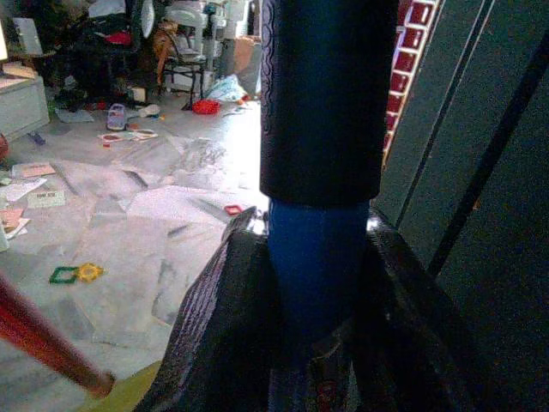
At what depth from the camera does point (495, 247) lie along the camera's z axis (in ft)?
1.169

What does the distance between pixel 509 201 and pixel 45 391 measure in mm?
1006

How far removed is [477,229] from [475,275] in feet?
0.174

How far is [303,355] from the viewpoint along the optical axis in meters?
0.073

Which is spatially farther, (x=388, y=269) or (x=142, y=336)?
(x=142, y=336)

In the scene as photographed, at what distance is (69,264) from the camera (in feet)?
3.835

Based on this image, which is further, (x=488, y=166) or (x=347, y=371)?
(x=488, y=166)

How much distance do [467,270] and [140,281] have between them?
40.33 inches

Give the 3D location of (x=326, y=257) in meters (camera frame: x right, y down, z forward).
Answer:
(0.009, 0.010, 0.063)

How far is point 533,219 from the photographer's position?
327 millimetres

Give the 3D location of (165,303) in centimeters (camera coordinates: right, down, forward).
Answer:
(-34.3, 31.4, 109.3)

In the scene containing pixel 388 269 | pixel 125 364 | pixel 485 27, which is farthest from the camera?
pixel 125 364

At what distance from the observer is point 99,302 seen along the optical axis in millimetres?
1056

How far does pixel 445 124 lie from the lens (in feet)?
1.056

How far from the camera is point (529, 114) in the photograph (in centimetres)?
30.8

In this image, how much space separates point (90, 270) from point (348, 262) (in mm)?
1280

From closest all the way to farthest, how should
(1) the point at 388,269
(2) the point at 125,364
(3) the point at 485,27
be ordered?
(1) the point at 388,269 < (3) the point at 485,27 < (2) the point at 125,364

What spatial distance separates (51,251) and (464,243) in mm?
1288

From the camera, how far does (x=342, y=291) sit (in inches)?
2.63

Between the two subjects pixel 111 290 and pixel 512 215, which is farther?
pixel 111 290

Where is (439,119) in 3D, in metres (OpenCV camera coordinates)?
(0.156, -0.078, 0.330)

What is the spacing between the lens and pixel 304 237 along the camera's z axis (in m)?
0.061

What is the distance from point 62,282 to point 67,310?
0.405 feet
